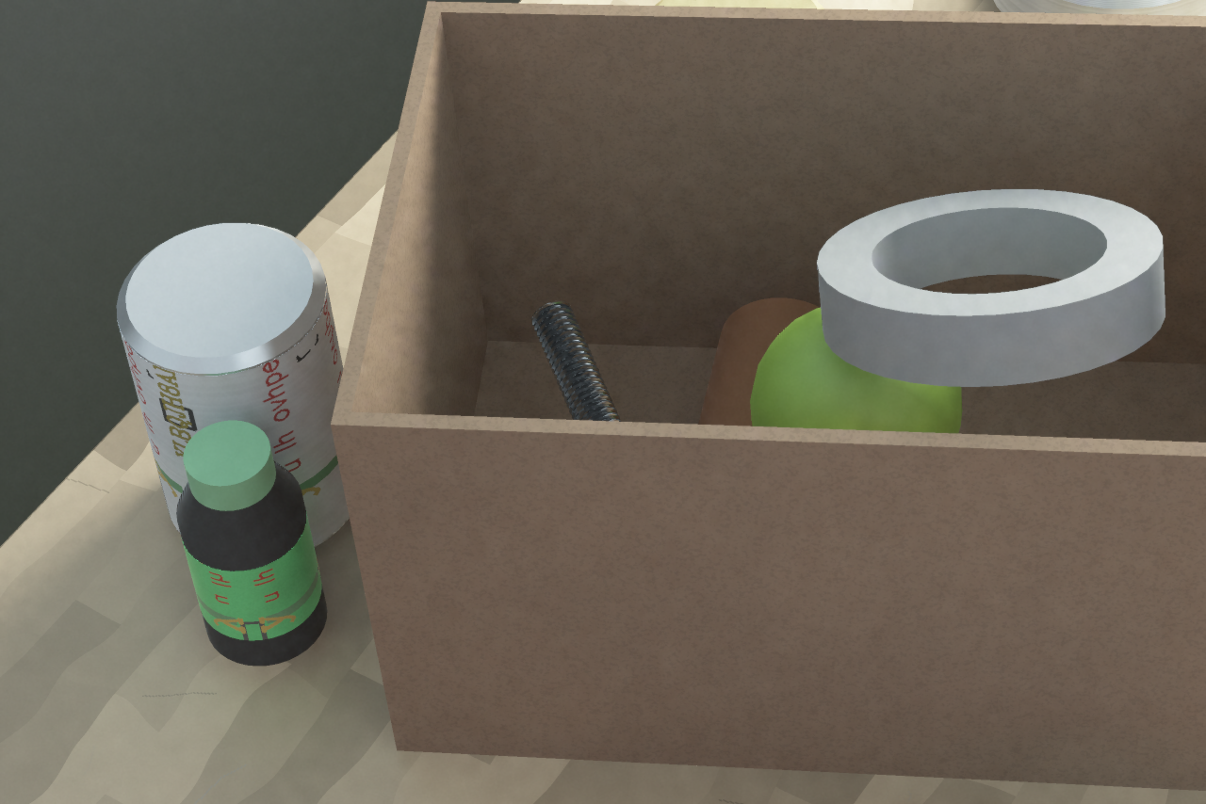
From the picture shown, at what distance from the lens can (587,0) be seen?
1.362 meters

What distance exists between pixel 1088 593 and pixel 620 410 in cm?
25.6

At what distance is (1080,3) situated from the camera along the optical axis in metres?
1.290

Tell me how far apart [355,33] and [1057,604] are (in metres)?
0.953

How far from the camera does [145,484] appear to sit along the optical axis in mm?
1191

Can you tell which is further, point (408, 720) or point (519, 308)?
point (519, 308)

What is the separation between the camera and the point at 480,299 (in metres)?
1.203

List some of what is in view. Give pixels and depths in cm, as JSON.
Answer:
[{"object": "can", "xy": [237, 354], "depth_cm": 108.1}, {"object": "bottle", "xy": [249, 547], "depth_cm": 108.1}]

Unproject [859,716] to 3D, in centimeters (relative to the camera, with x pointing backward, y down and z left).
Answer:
(-105.4, 10.5, -8.6)

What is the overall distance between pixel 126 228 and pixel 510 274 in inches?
22.92

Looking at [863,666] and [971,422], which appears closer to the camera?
[863,666]

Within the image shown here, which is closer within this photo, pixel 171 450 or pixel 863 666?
pixel 863 666

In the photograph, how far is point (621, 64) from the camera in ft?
3.644

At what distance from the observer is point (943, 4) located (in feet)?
4.409

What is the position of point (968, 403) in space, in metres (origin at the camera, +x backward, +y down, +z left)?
(-1.185, 0.001, -0.137)

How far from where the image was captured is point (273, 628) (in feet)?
3.654

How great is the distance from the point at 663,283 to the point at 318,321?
0.506 ft

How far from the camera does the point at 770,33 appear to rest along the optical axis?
109.2 cm
